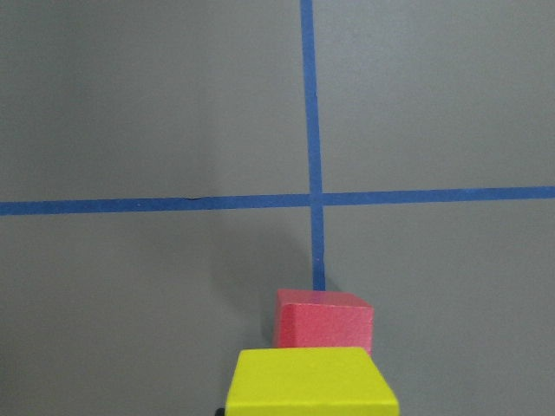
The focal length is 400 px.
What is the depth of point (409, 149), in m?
0.32
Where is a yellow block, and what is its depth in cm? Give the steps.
Position in the image: (280, 381)
Edge pixels: (232, 381), (385, 381)
Apparent span = 385 - 232 = 153 px
Physical span ≈ 5.4 cm
Distance = focal length · physical span / apparent span = 400 · 5.4 / 153 = 14.1 cm
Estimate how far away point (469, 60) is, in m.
0.33
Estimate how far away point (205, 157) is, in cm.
31.3
